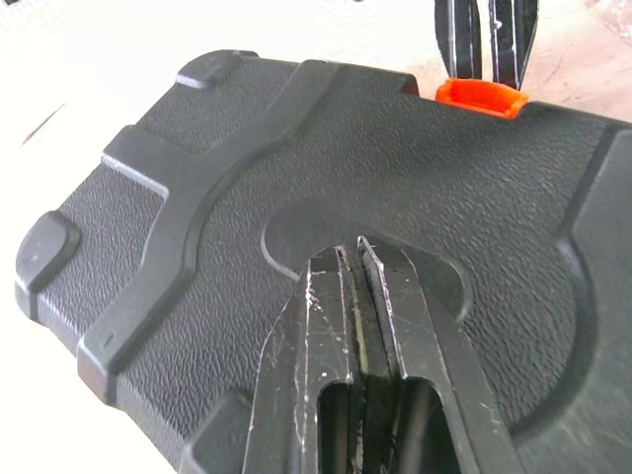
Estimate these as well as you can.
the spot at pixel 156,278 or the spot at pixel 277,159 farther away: The spot at pixel 277,159
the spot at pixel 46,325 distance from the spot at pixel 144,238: 44 mm
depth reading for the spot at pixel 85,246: 132 mm
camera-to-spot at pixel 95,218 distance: 138 mm
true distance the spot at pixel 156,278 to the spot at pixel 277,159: 64 mm
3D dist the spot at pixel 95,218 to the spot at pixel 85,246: 11 mm
